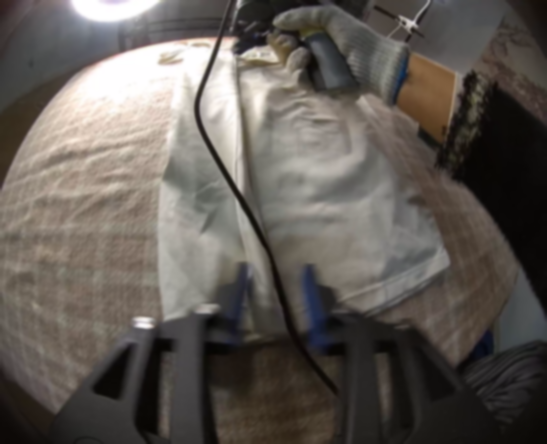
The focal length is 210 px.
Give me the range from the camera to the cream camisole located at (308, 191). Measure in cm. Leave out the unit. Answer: 17.2
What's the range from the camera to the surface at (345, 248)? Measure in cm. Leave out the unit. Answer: 15.7
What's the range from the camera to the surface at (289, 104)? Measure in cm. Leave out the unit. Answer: 21.8
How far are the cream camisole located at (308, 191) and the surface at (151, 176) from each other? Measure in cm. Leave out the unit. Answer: 13.4
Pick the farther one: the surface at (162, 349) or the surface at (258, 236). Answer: surface at (258, 236)
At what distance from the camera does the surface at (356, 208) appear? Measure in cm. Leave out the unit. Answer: 17.5
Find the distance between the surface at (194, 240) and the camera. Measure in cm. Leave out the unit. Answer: 13.7
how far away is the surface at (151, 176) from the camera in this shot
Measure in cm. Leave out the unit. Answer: 15.3
